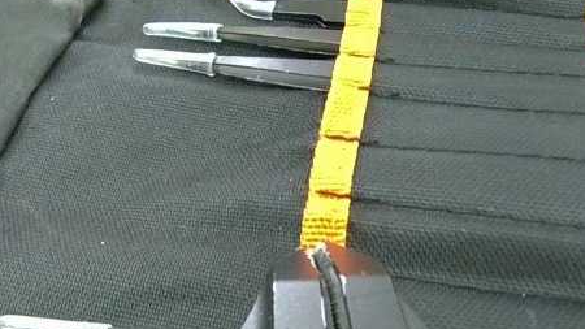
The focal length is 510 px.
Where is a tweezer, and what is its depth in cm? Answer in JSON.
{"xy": [298, 39], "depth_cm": 14.8}
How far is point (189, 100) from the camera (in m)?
0.14
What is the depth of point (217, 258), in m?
0.11
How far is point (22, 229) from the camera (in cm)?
12.0
